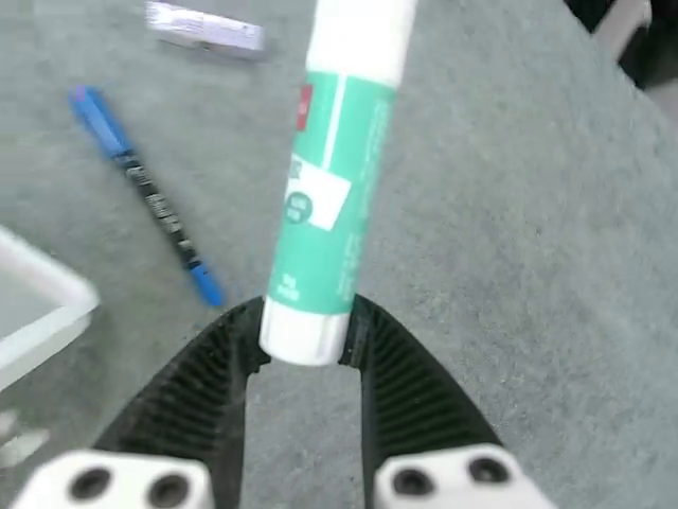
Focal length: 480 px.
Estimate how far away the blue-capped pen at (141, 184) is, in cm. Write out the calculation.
True size ≈ 14.7 cm
Endpoints: (77, 88), (220, 304)
Apparent size = √((220 − 77)² + (304 − 88)²) = 259 px
Depth = focal length × true size ÷ apparent size = 480 × 14.7 ÷ 259 = 27.2 cm
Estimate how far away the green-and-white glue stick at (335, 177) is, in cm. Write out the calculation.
True size ≈ 2.0 cm
Endpoints: (290, 168), (374, 185)
Apparent size = √((374 − 290)² + (185 − 168)²) = 86 px
Depth = focal length × true size ÷ apparent size = 480 × 2.0 ÷ 86 = 11.2 cm
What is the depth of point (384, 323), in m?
0.12
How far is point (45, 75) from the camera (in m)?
0.27
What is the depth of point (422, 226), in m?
0.33
